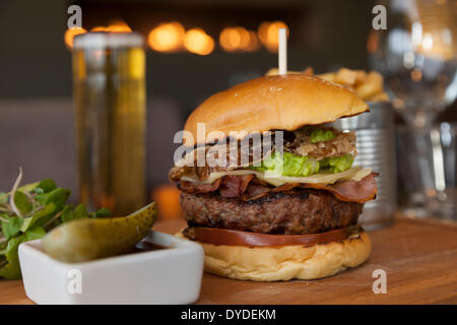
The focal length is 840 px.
Of the bottom bun and the white ceramic dish, the one in front from the camera's view is the white ceramic dish.
Point <3, 276> appears at a camera distance of 500 mm.
The camera sees the beef patty at a depth of 499 mm.
The distance from the camera to the tomato slice located at <265, 238> is 501 mm.
The real-world distance between the beef patty located at <271, 211> and the burger located at <275, 182> is approximately 18 mm.
The distance separating the tomato slice located at <265, 238> and point <255, 257> is roughly 13 mm.
From where the picture was taken, the metal can is about 633 mm away.
The estimated depth of the burger from the camera is 502 mm.
